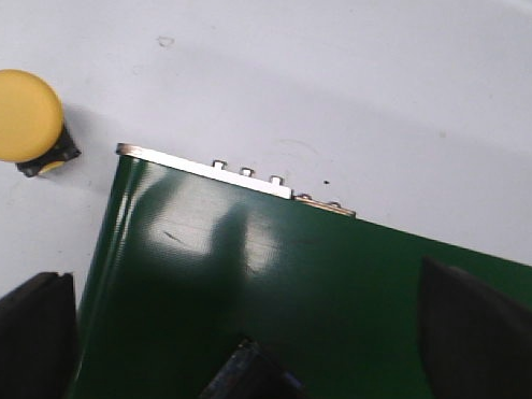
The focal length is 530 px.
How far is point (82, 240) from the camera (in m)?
0.290
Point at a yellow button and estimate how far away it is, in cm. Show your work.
Pixel: (12, 109)
Endpoints: (13, 70), (13, 161)
Size in pixels = 161 − 70 = 91 px
True size ≈ 3.7 cm
Distance from the camera = focal length × true size / size in pixels = 530 × 3.7 / 91 = 21.5 cm
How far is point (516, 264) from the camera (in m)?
0.259
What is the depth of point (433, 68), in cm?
33.5
